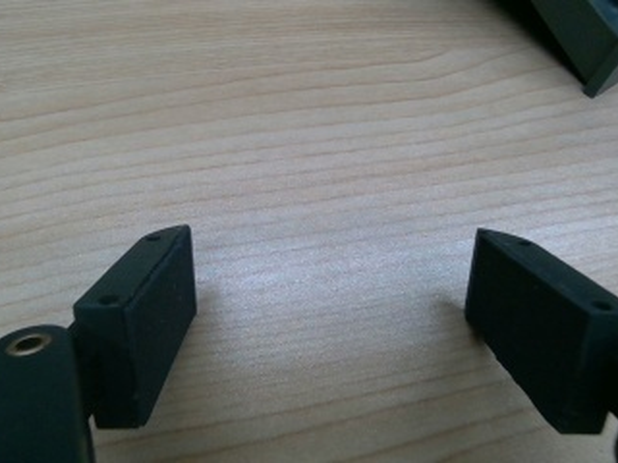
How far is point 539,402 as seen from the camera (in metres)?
0.075

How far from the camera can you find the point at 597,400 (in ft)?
0.222

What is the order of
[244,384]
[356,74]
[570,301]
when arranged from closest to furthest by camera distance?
[570,301] < [244,384] < [356,74]

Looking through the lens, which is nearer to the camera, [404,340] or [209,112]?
[404,340]

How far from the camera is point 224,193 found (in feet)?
0.412

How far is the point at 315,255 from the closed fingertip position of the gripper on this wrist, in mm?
5

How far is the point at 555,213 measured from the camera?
0.127 m

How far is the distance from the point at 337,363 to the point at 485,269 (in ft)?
0.137

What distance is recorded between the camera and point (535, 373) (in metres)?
0.075

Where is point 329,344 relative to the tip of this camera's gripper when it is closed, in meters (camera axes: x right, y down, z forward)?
(0.000, 0.021, -0.008)

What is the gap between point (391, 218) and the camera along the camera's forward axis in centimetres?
12.4

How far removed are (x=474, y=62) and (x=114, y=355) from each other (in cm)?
15.4

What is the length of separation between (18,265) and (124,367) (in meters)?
0.072

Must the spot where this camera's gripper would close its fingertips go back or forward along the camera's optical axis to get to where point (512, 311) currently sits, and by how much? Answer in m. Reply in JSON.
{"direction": "back", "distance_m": 0.034}

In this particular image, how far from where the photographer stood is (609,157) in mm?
138

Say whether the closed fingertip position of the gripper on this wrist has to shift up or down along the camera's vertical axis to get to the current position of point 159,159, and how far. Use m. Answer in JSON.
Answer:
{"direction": "up", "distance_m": 0.030}

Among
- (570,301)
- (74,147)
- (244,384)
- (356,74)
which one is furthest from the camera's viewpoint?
(356,74)

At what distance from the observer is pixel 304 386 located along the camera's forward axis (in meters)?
0.100

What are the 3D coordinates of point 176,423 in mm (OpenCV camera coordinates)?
(-31, 44, 95)

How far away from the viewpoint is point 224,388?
0.326ft

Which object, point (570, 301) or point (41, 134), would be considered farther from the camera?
point (41, 134)

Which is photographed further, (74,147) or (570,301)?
(74,147)

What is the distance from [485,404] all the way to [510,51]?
129 mm

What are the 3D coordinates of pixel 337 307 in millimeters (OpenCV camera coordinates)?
(7, 20, 110)

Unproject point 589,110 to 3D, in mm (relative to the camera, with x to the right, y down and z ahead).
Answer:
(97, -42, 147)

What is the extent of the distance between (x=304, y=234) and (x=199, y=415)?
0.178ft

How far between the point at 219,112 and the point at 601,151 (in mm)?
126
